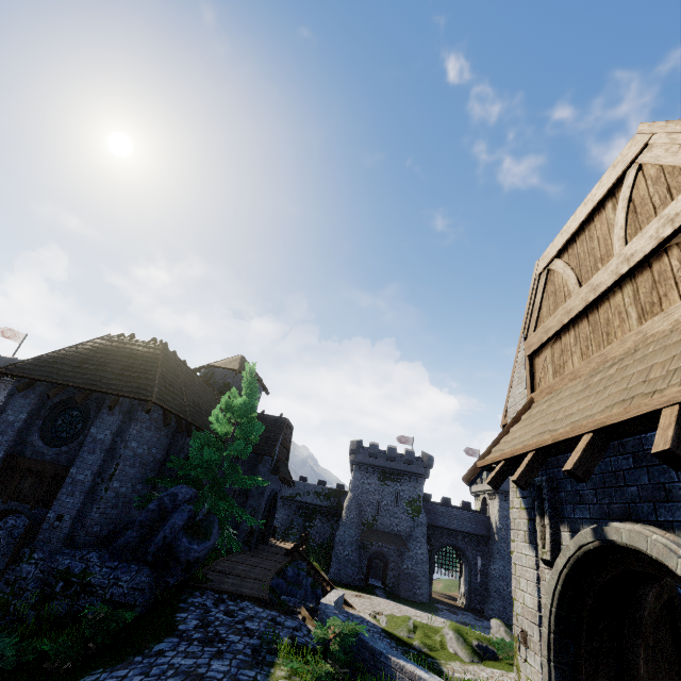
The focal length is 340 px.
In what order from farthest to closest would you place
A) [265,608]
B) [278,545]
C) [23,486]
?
[278,545]
[23,486]
[265,608]

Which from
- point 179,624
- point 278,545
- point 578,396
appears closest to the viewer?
point 578,396

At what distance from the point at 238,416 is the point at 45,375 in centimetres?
810

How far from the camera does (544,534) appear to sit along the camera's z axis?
547cm

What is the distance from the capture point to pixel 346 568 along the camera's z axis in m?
41.8

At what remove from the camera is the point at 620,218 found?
502 centimetres

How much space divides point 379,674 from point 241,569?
10.4 meters

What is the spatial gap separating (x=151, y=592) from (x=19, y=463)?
23.9 ft

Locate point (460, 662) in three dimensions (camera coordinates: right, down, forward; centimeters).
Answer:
(573, 1542, 1631)

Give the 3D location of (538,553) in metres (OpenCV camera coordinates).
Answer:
(3.18, 3.42, 5.45)

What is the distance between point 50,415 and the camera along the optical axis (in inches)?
550

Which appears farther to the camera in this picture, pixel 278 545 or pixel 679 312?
pixel 278 545

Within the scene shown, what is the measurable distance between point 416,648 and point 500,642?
4.41m

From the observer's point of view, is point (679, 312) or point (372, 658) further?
point (372, 658)

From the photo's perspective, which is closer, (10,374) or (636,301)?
(636,301)

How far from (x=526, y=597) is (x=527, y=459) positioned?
283 cm

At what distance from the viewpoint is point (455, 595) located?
54.0m

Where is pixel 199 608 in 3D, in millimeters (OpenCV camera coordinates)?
(-4435, 8418, 10711)

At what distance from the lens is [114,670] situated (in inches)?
300

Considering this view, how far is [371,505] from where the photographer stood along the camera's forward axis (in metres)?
45.9

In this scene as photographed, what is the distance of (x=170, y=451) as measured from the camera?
16.0m

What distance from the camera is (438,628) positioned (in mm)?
20562

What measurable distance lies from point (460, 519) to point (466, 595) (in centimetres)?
904
